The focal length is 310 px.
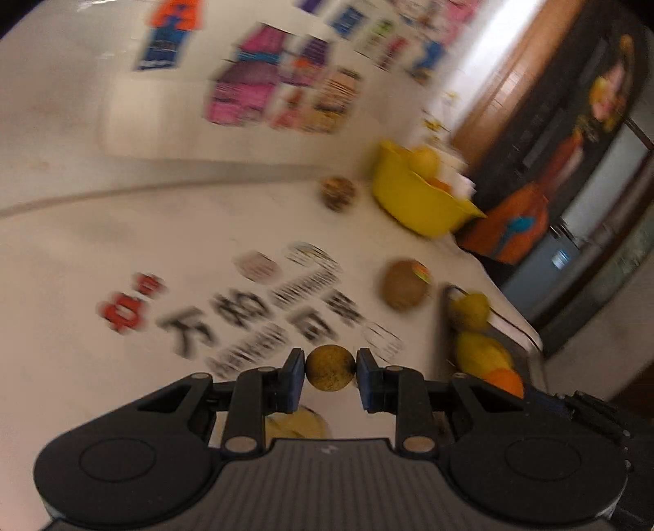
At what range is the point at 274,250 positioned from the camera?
0.283 m

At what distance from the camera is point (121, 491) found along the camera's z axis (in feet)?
0.121

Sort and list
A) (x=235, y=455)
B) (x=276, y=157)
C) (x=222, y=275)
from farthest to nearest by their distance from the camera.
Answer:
(x=276, y=157) → (x=222, y=275) → (x=235, y=455)

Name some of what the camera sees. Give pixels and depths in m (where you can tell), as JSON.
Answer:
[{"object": "small speckled yellow-brown fruit", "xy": [330, 368]}, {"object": "brown kiwi", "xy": [403, 286], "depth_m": 0.292}, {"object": "yellow bowl", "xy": [421, 195], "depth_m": 0.436}, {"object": "small brown patterned fruit", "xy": [337, 193], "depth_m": 0.392}, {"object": "table", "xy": [102, 253], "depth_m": 0.172}, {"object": "orange", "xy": [505, 379], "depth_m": 0.235}]

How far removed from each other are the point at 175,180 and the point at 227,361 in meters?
0.197

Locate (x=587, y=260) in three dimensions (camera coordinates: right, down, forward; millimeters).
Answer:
(1966, -176, 1689)

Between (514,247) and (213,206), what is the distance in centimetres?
123.3

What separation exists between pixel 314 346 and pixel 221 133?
8.55 inches

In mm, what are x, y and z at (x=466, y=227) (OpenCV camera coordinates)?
(414, -171, 844)

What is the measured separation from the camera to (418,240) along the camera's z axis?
49.9 cm

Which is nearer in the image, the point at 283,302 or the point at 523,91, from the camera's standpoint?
the point at 283,302

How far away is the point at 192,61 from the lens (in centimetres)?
17.8

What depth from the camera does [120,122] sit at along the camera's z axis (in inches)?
6.46

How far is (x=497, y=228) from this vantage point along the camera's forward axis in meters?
0.934

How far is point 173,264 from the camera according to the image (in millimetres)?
206

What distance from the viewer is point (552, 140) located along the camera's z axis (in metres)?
0.680

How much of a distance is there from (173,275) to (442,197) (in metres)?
0.382

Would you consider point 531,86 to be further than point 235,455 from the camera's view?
Yes
